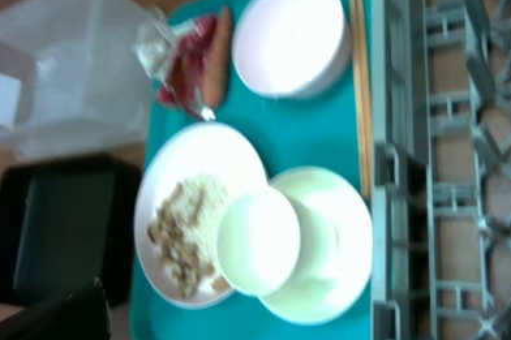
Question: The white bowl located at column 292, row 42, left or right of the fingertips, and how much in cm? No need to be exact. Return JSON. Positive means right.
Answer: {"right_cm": -2}

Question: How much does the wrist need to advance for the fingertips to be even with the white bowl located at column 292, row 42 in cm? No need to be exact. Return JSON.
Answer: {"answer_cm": 36}

